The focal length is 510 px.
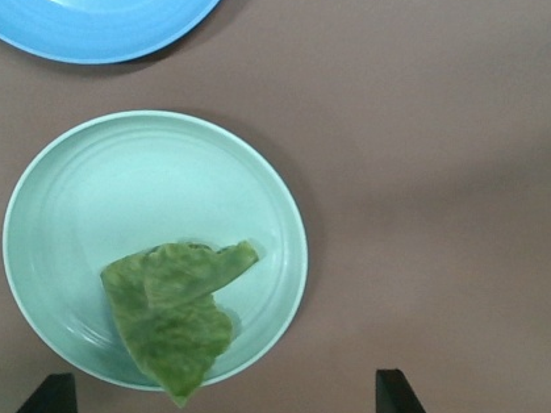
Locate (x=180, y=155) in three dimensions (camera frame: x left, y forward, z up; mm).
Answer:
(61, 326, 33)

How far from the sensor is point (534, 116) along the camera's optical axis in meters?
0.333

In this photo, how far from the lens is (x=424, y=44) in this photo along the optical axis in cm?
31.7

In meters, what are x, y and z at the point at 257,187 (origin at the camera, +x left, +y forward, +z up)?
(0.012, 0.329, 0.012)

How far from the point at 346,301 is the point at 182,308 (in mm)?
117

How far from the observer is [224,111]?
1.072 feet

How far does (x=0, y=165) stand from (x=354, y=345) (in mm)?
279

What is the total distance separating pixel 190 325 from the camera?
347 millimetres

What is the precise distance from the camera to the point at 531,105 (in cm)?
33.1

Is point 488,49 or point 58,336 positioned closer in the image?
point 488,49

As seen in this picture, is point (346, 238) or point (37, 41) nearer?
point (37, 41)

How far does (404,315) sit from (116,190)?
22.2 cm

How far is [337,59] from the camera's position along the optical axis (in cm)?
31.9

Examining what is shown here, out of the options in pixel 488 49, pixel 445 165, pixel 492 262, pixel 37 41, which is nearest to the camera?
pixel 37 41

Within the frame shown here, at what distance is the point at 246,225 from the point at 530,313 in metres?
0.219

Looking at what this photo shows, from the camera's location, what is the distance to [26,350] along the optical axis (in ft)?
1.234

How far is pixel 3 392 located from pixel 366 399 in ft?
0.918

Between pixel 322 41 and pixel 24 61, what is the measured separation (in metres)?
0.188

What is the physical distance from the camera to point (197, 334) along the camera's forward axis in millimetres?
349

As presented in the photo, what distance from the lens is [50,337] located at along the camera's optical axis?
1.118 ft

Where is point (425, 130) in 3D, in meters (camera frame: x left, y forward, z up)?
(-0.098, 0.334, 0.050)

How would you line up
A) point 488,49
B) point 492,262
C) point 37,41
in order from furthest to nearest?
point 492,262 → point 488,49 → point 37,41
